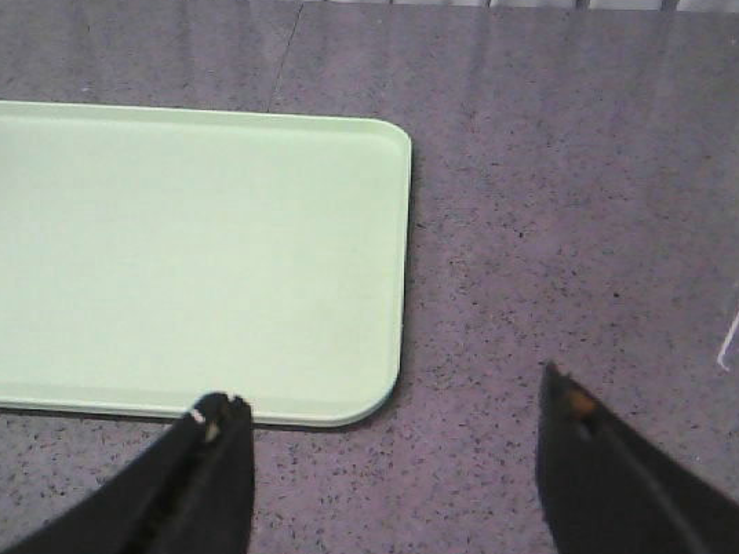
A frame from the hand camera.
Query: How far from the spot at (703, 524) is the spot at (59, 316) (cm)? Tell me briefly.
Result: Measured point to point, the spot at (59, 316) and the spot at (703, 524) are 36.5 cm apart.
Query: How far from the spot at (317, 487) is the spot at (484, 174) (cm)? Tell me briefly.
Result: Measured point to point, the spot at (484, 174) and the spot at (317, 487) are 25.9 cm apart.
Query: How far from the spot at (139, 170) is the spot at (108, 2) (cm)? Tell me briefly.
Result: Measured point to point, the spot at (108, 2) and the spot at (139, 170) are 31.4 cm apart.
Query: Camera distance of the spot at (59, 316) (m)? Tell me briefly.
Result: Along the camera's viewing axis, the spot at (59, 316) is 0.375 m out.
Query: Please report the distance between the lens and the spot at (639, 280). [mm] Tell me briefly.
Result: The spot at (639, 280) has a depth from the camera of 401 mm.
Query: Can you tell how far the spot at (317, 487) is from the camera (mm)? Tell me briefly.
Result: Along the camera's viewing axis, the spot at (317, 487) is 307 mm out.
